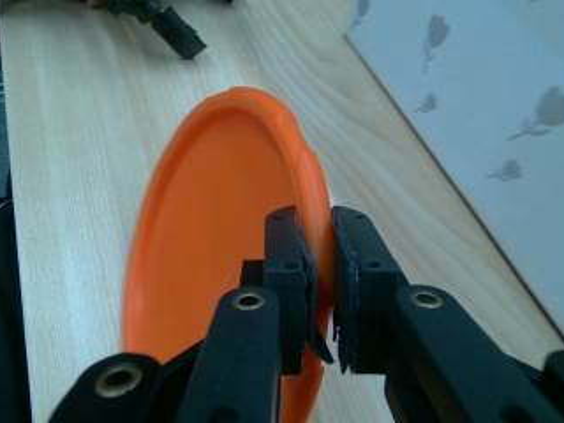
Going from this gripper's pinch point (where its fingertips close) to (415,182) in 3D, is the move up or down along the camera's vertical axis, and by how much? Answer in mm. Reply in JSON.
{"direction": "up", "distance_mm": 27}

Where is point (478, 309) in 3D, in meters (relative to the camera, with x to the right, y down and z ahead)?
(0.114, 0.057, 0.221)

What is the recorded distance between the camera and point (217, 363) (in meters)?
0.056

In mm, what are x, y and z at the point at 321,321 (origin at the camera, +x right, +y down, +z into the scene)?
(9, 26, 90)

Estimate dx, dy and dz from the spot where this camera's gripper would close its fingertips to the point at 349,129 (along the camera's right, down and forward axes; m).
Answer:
(0.042, -0.069, 0.178)

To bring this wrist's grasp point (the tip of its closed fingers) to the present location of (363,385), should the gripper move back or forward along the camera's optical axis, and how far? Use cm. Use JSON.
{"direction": "forward", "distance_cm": 8.1}

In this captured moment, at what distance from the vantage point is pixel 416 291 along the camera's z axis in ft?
0.236

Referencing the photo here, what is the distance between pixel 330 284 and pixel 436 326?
3.2 cm

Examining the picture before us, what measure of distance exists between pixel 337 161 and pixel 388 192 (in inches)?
1.66

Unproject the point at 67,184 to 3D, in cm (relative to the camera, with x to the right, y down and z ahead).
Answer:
(-13.7, -1.7, 24.4)

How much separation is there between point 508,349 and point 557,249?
0.061 m

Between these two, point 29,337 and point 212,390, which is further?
point 29,337

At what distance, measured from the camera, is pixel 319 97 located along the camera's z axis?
308 millimetres

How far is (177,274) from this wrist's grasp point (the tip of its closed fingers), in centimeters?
11.1

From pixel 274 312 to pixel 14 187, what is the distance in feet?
0.795

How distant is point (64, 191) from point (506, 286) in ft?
0.917

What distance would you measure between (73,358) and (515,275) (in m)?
0.254

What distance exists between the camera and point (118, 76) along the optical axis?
0.302 meters

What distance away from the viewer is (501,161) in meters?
0.222

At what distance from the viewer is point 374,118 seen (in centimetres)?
29.8

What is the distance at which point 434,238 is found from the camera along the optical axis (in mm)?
244

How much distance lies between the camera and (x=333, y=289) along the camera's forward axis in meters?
0.091

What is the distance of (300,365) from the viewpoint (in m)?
0.080

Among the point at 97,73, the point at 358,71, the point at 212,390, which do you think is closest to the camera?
the point at 212,390

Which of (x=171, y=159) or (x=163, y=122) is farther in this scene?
(x=163, y=122)

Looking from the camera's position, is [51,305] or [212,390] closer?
[212,390]

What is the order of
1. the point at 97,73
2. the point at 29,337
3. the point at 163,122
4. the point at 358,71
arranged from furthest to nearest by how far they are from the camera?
the point at 358,71
the point at 97,73
the point at 163,122
the point at 29,337
